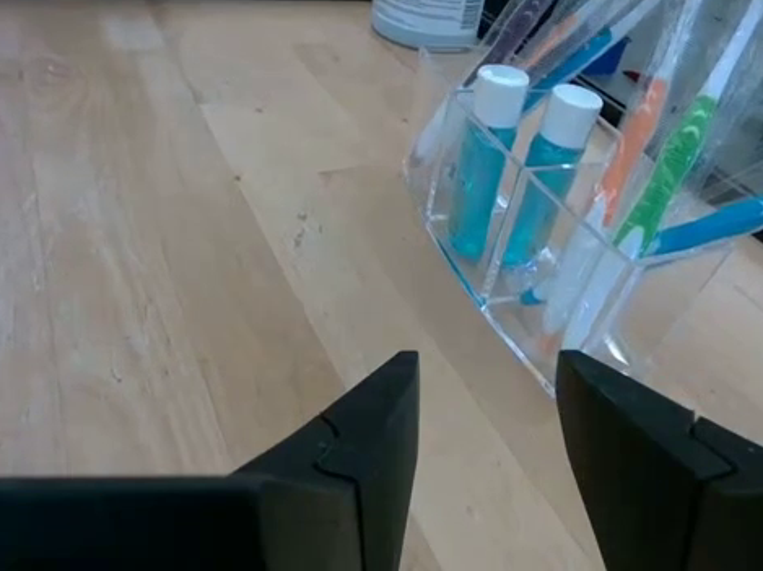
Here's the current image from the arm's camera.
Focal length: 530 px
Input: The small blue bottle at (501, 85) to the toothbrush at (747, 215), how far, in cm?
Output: 10.7 cm.
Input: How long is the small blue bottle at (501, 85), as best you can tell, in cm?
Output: 9.3 cm.
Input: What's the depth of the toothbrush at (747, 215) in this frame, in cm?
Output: 18.2 cm.
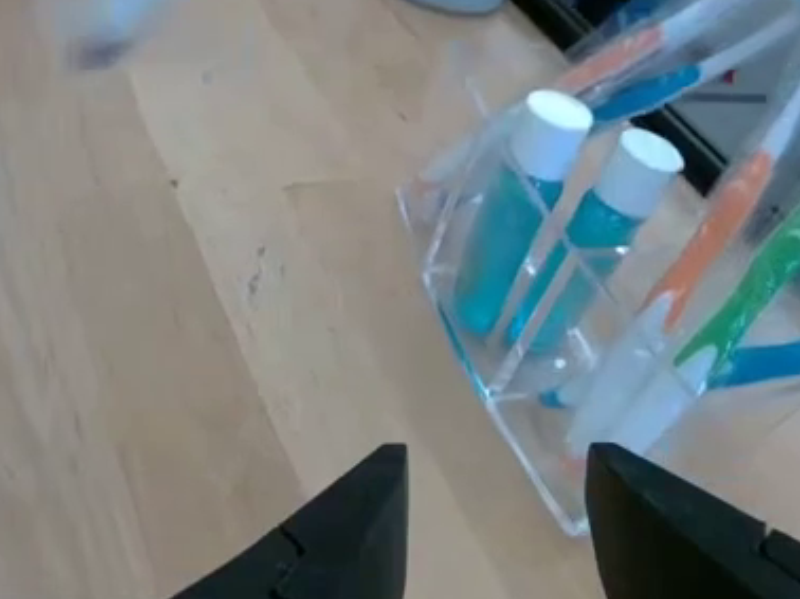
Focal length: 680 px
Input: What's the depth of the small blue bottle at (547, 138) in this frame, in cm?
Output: 21.3 cm.
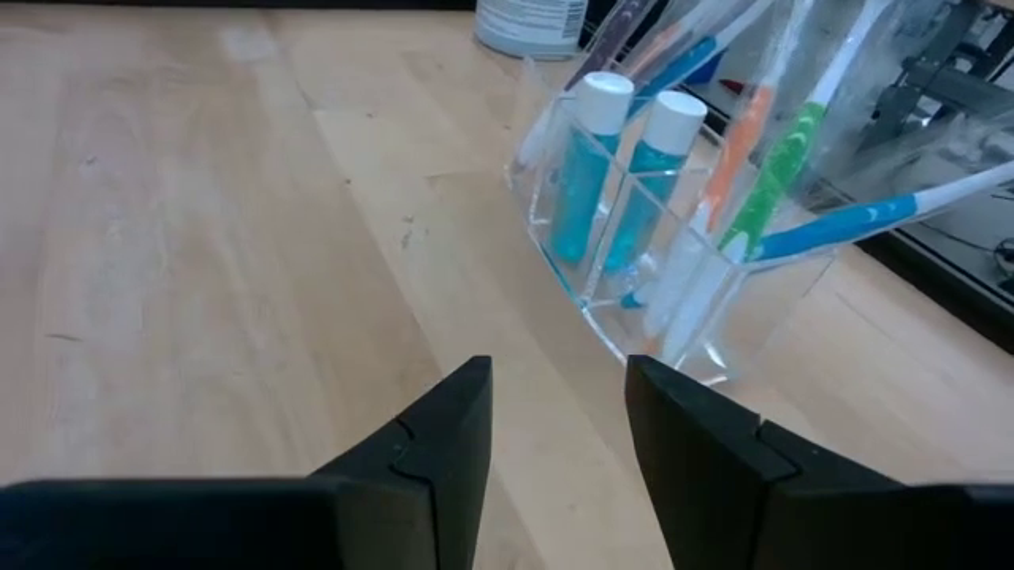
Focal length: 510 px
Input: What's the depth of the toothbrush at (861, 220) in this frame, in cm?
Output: 17.6 cm.
